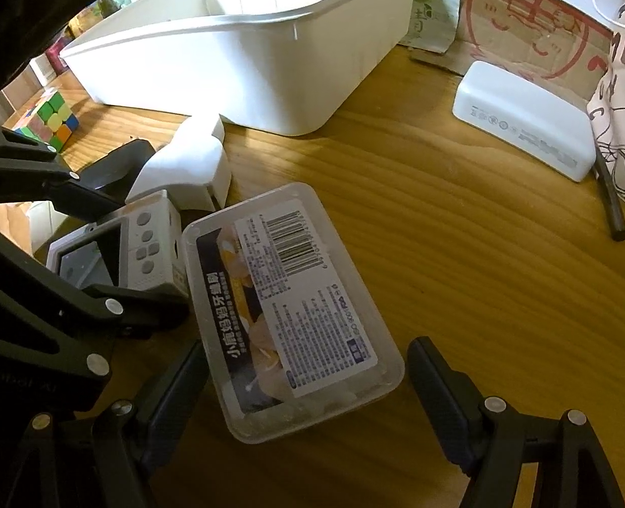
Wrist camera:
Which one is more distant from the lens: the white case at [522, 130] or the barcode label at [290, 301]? the white case
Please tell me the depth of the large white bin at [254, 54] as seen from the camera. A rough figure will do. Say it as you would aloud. one hundred thirty-one millimetres
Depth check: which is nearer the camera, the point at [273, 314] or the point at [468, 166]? the point at [273, 314]
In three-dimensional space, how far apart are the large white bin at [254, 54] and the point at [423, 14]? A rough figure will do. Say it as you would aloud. two hundred forty-one millimetres
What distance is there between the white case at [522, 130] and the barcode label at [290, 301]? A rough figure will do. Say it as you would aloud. one hundred eighty-three millimetres
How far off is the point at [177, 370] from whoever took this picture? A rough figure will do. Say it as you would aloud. eighty-seven millimetres
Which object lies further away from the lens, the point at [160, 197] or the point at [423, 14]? the point at [423, 14]
